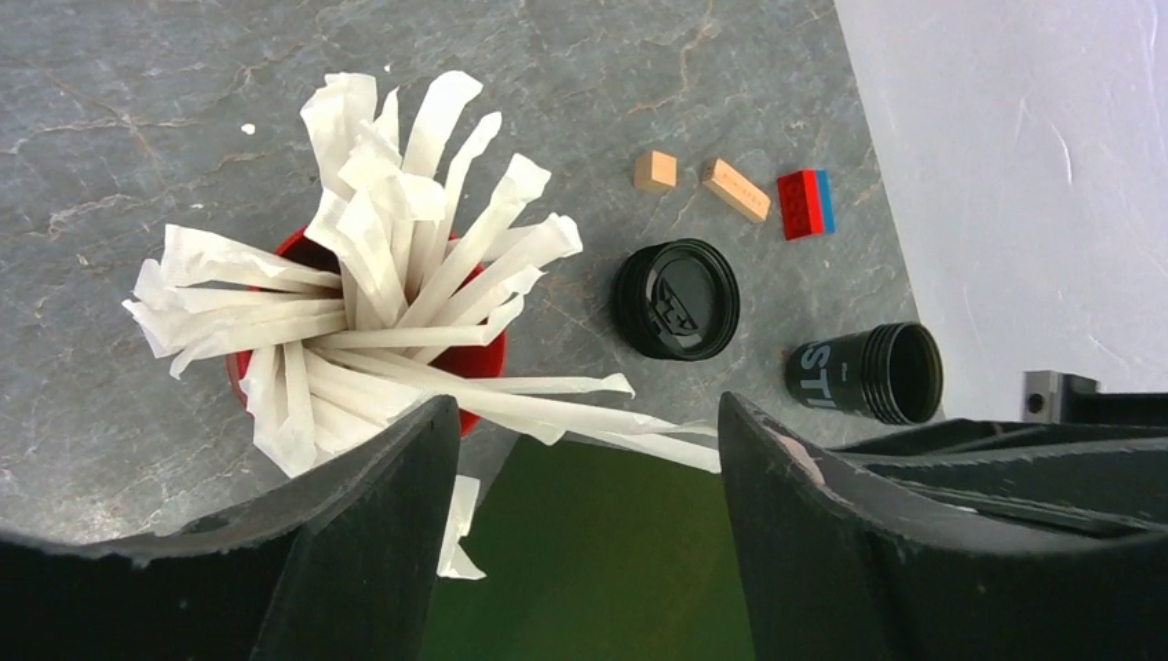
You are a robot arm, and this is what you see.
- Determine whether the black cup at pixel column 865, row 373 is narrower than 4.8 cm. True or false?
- False
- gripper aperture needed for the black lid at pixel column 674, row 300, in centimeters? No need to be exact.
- 10 cm
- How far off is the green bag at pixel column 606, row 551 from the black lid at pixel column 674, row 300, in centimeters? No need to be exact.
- 22 cm
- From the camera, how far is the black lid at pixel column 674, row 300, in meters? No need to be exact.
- 0.45 m
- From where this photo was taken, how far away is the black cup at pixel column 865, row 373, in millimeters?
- 500 mm
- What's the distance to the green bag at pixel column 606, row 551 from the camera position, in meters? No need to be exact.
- 0.29 m
